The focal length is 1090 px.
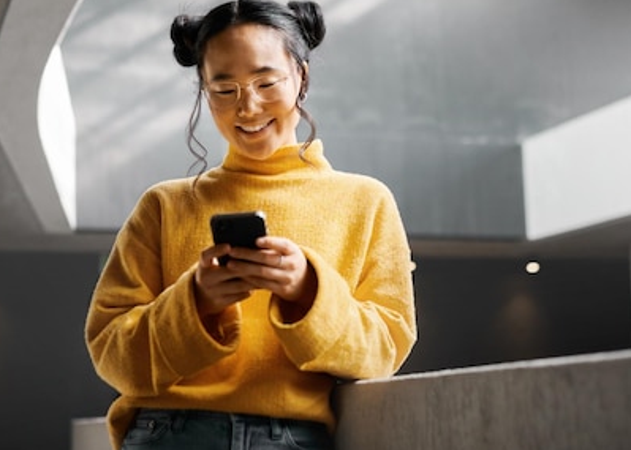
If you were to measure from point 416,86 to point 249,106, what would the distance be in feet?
37.1

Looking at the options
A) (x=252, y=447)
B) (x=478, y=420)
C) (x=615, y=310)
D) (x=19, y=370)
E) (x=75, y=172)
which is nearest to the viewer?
(x=478, y=420)

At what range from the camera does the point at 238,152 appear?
1671 millimetres

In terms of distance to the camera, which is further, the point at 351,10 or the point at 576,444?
the point at 351,10

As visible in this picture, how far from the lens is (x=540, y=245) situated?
516 inches

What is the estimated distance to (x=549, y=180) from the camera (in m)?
12.2

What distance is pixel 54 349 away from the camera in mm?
13352

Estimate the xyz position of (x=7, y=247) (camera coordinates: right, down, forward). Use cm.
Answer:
(-361, 26, 1281)

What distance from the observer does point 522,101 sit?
13081 millimetres

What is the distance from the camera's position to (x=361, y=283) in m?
1.65

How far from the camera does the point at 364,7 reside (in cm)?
1270

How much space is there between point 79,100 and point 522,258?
6573mm

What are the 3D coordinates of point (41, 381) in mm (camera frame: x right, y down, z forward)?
(-3324, 1903, 13269)

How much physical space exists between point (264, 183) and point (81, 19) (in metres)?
10.3

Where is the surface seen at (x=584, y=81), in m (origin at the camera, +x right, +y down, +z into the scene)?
(3.32, -1.78, 13.48)

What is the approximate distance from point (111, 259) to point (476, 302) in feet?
44.5

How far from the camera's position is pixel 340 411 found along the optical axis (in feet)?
5.30

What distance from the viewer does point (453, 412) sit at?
4.21 ft

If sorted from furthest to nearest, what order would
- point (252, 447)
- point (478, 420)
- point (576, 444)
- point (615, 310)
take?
point (615, 310), point (252, 447), point (478, 420), point (576, 444)

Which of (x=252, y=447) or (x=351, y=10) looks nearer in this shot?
(x=252, y=447)

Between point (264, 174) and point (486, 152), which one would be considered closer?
point (264, 174)

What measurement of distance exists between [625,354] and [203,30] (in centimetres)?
90

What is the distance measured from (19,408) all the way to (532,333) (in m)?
6.93
